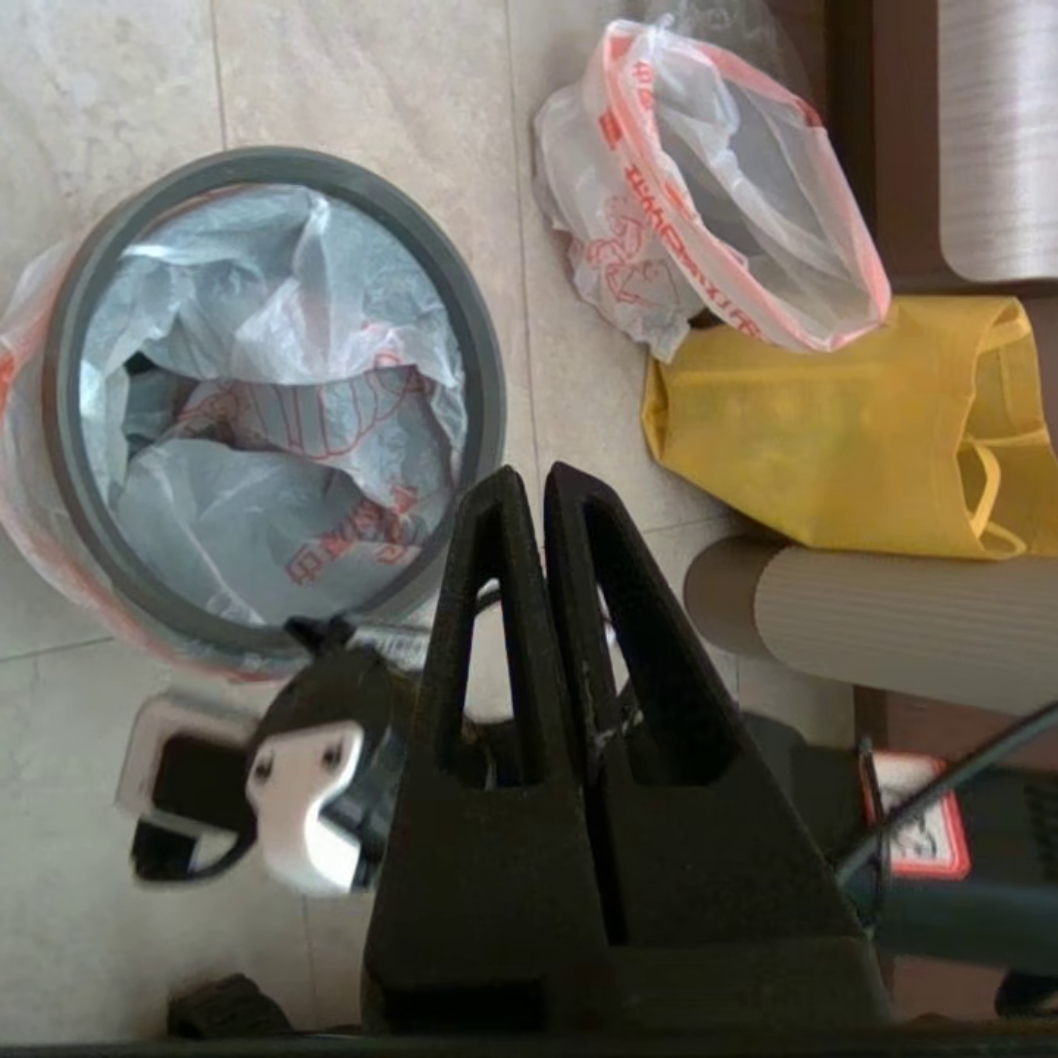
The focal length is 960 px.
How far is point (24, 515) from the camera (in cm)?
45.2
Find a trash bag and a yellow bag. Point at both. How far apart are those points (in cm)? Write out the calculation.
Trash bag: at (688, 174), depth ≈ 86.5 cm
Yellow bag: at (872, 445), depth ≈ 87.5 cm
Difference in the image plane ≈ 30.0 cm
Depth difference = 87.5 - 86.5 = 1.0 cm
Distance = √(difference in the image plane² + depth difference²) = √(30.0² + 1.0²) = 30.0 cm
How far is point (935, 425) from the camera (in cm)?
80.3
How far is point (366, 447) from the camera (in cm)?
57.3
